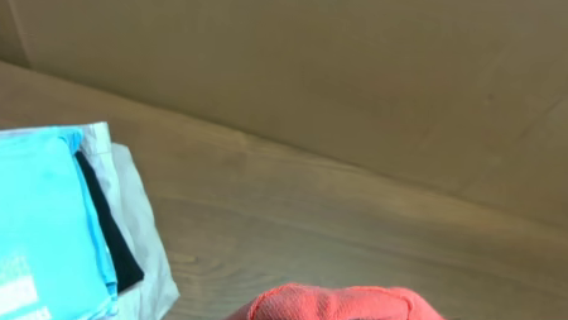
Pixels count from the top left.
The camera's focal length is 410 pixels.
Seen from the camera, pixel (183,196) lies at a depth of sixty-five centimetres.
Pixel (177,139) sits deeper in the scene than pixel (135,291), by twenty centimetres.
The distance from pixel (78,62) to pixel (439,229) is sixty-nine centimetres.
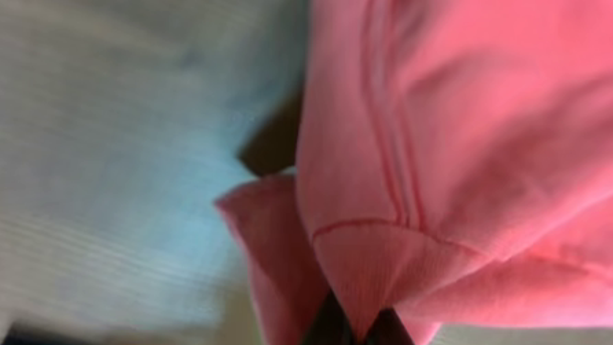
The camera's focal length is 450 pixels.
Seen from the camera, pixel (446,79) lies at a depth of twenty centimetres.
The distance from pixel (124,160) to pixel (446,79) is seventeen centimetres.
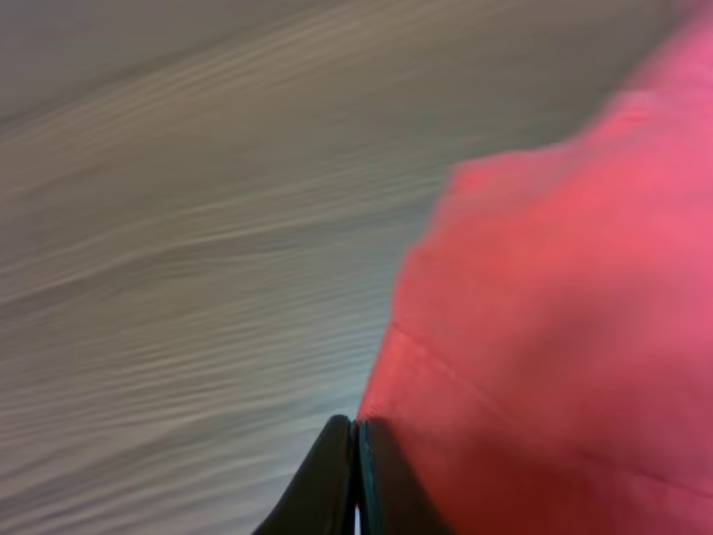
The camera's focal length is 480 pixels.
Seen from the camera, pixel (303,489) lies at a depth of six centimetres.
The distance from pixel (496,216) to pixel (303,489) is twenty-one centimetres.
